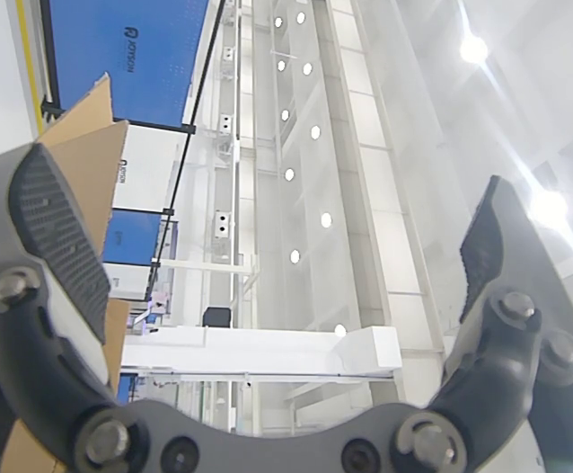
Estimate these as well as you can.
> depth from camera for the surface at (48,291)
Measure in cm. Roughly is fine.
8 cm
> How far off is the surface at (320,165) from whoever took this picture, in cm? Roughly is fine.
710 cm
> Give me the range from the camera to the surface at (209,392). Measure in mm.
7579 mm
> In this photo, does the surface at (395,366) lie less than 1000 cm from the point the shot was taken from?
yes
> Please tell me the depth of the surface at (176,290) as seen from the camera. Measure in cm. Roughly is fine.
719 cm
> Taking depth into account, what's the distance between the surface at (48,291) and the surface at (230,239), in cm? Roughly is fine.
746 cm
